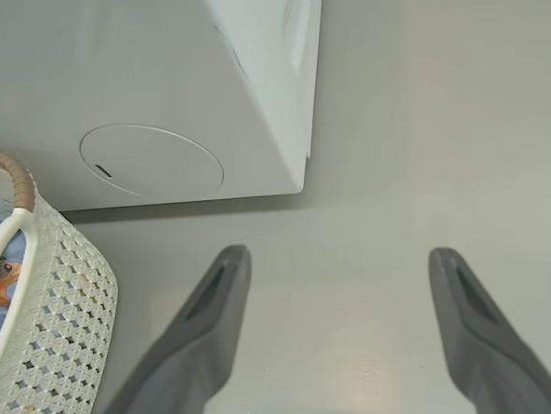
whats closer to the camera the big white washing machine @ <173, 51> or the surface at <335, 383>
=> big white washing machine @ <173, 51>
Which is the more distant of the surface at <19, 290> and the surface at <334, 351>?
=> surface at <334, 351>
the depth at the surface at <85, 65> in millimetres? Leave out the unit.
=> 279
Depth estimate for the surface at <231, 169>, please. Use millimetres. Leave out the unit.
=> 366
Can you tell how far the surface at <518, 233> is from the camera in millimetres? Leave out the unit.
=> 348
How far is the surface at <430, 0> from me, looking through this camera in millimetres? Leave out the unit.
=> 514
